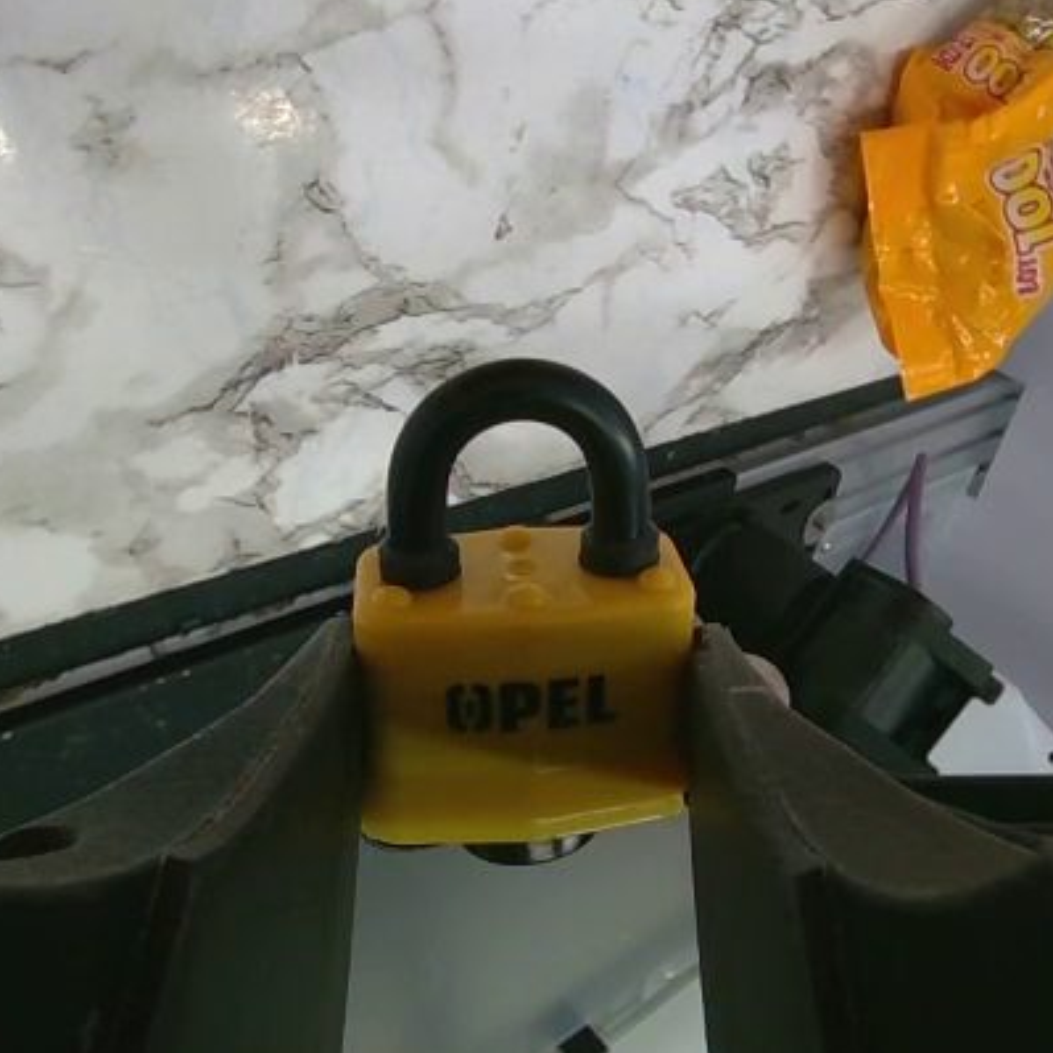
**Would the small yellow padlock make it through a 73 mm-wide passage?**
yes

**The small yellow padlock — how long is it, in mm?**
~63 mm

**dist the small yellow padlock at (523, 653) to the marble at (141, 172), in mm?**
~190 mm

